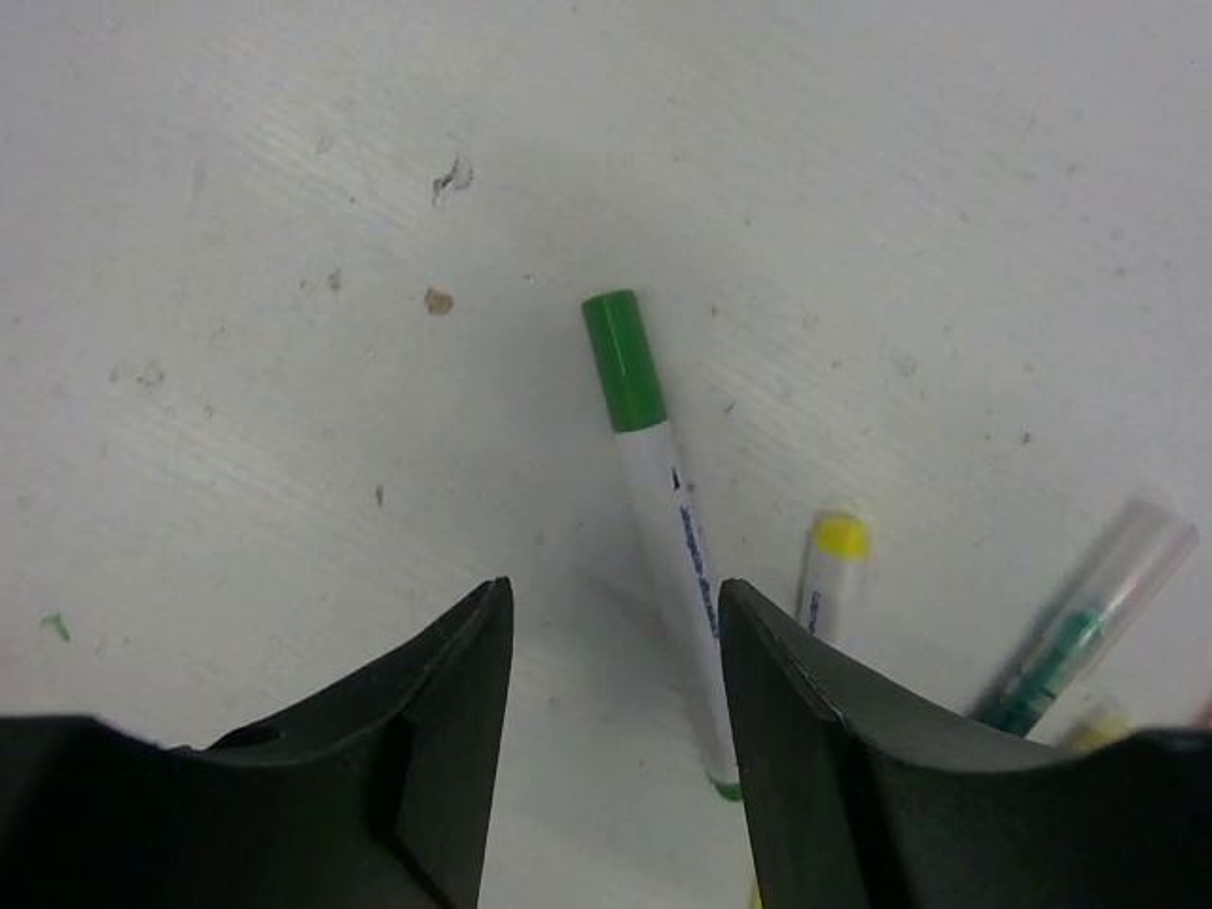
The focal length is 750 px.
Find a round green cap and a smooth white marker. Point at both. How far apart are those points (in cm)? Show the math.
Round green cap: pixel (629, 379), depth ≈ 16.5 cm
Smooth white marker: pixel (663, 506), depth ≈ 17.3 cm
Gap across the image ≈ 2.9 cm
Depth gap = 17.3 - 16.5 = 0.8 cm
Total distance = √(gap across the image² + depth gap²) = √(2.9² + 0.8²) = 3.0 cm
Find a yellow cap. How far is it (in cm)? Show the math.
Location: (839, 534)
Edge pixels: (813, 535), (866, 535)
Size in the image = 866 - 813 = 53 px
Physical size ≈ 1.2 cm
Distance from the camera = focal length · physical size / size in the image = 750 · 1.2 / 53 = 17.0 cm
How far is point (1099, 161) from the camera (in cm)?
16.3
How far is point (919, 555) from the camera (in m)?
0.177
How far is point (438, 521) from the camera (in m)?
0.177
